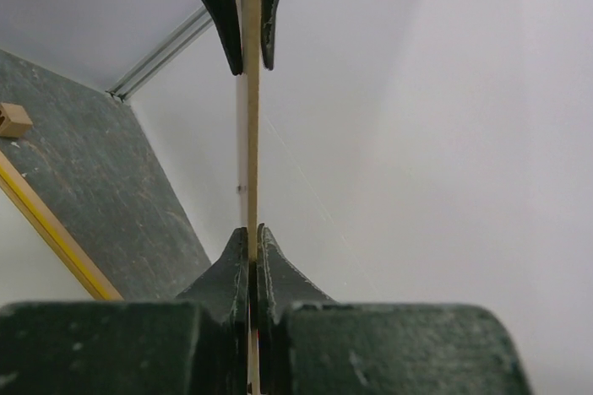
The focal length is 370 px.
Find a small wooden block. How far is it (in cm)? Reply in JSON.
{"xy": [9, 118], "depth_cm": 43.0}
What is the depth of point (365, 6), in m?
0.666
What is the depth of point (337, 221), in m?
0.655
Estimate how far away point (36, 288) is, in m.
0.360
